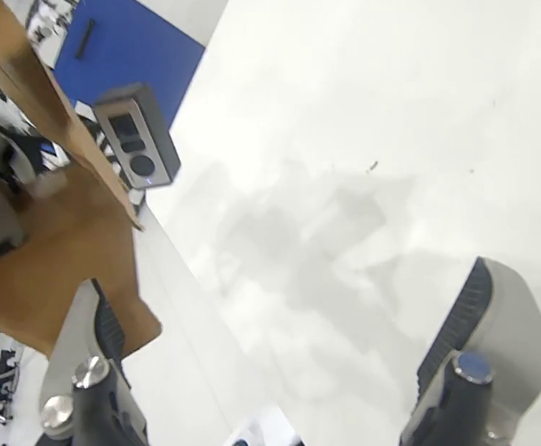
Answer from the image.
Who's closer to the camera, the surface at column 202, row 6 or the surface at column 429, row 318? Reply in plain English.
It's the surface at column 429, row 318.
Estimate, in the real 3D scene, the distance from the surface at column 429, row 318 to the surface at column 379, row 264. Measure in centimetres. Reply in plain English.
~5.2 centimetres
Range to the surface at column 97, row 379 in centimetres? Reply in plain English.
About 7.5 centimetres.
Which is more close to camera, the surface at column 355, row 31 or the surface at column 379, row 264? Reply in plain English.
The surface at column 379, row 264.
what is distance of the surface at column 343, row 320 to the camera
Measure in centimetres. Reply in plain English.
Looks like 25.4 centimetres.
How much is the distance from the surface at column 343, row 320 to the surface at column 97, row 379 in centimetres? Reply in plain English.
I'd say 20.7 centimetres.
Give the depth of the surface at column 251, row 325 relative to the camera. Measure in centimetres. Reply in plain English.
It's roughly 32.5 centimetres from the lens.
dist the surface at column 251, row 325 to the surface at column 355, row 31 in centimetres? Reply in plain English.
Straight line: 30.0 centimetres.
